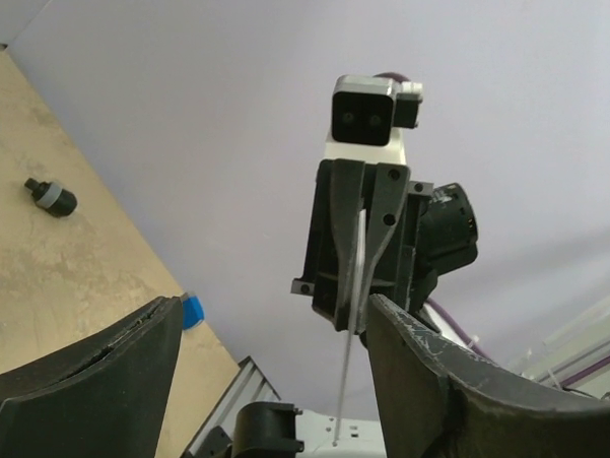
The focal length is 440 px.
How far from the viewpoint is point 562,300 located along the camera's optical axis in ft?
2.51

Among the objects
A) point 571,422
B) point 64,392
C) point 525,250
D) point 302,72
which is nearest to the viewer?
point 571,422

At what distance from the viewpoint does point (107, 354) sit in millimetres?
90

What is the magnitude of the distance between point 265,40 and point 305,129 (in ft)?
0.52

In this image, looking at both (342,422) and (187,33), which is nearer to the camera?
(342,422)

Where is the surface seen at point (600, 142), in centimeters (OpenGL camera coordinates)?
(48.2, 14.1, -71.8)

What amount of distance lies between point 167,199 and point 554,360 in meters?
0.71

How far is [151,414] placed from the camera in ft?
0.38

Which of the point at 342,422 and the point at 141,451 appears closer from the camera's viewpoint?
the point at 141,451

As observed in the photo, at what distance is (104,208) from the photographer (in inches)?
28.29

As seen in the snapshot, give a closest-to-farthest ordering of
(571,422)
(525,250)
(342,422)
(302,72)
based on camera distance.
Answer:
(571,422), (342,422), (302,72), (525,250)

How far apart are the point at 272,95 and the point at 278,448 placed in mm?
526

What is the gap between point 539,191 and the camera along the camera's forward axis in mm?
741

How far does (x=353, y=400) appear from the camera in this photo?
767mm

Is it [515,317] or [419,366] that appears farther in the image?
[515,317]

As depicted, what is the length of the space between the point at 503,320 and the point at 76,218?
2.401 feet

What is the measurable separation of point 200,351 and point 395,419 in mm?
640

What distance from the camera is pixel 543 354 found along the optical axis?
0.76m

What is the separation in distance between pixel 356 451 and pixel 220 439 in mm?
221

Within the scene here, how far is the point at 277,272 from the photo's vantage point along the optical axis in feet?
2.49

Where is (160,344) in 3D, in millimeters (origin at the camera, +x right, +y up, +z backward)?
(-41, -33, -122)

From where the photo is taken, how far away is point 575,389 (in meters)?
0.67

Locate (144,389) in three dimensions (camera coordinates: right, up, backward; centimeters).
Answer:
(-4.1, -4.1, -11.0)
